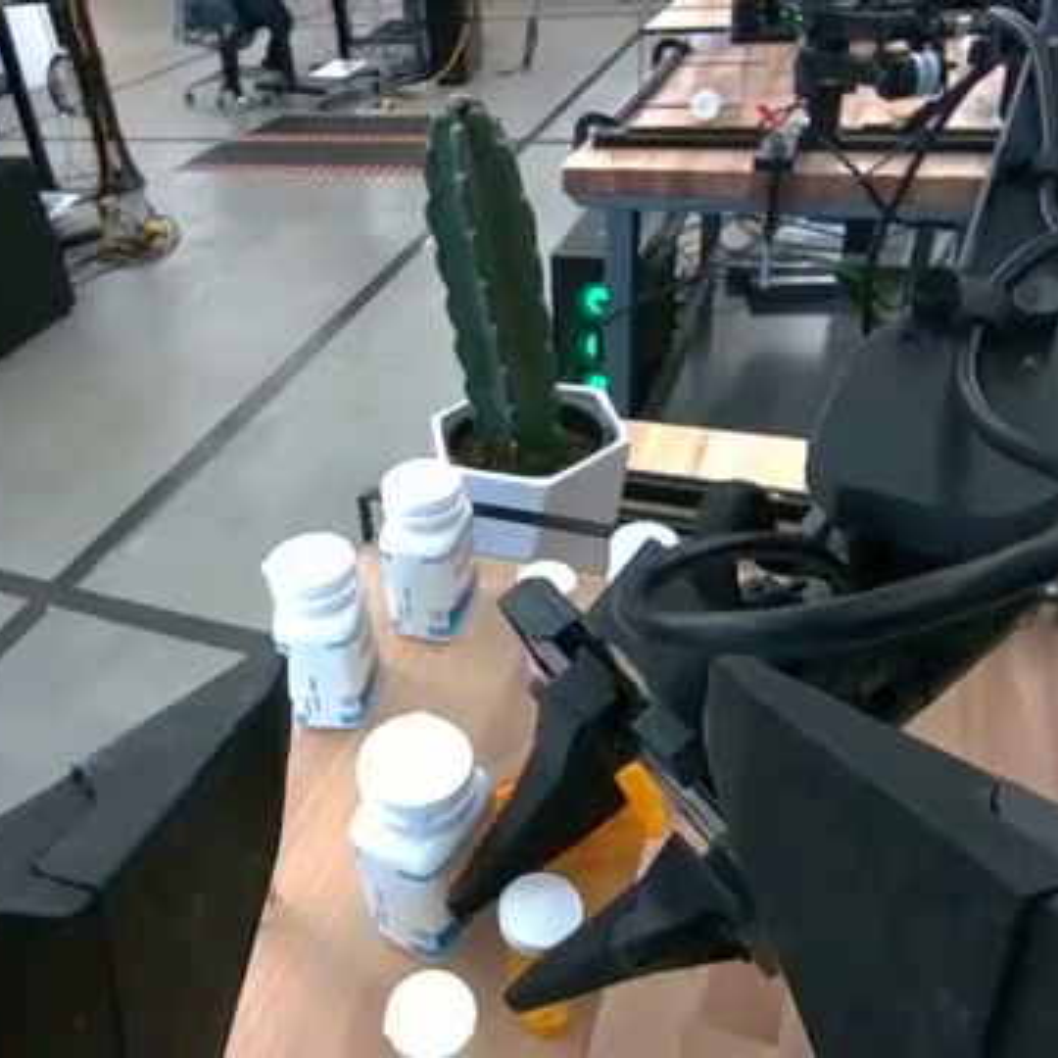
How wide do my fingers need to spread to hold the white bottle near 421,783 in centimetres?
Maybe 4.2 cm.
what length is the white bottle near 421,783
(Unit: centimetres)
It's about 8.6 cm long.
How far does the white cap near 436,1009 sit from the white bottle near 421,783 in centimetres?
Straight line: 6.9 cm.
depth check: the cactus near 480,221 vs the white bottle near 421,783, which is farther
The cactus lies farther out.
